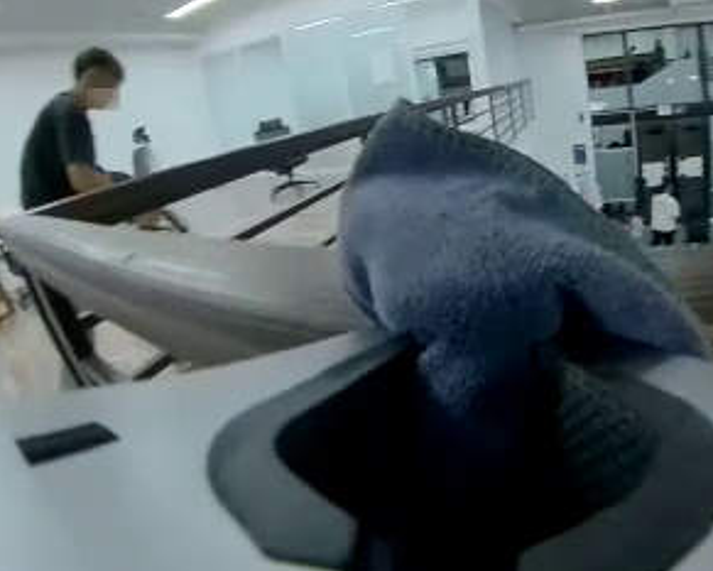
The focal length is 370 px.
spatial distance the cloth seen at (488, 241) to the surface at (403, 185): 3 cm
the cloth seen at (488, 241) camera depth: 9 cm
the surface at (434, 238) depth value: 10 cm
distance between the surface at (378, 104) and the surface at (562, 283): 569 cm
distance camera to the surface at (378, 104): 512 cm
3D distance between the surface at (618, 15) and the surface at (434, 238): 793 cm
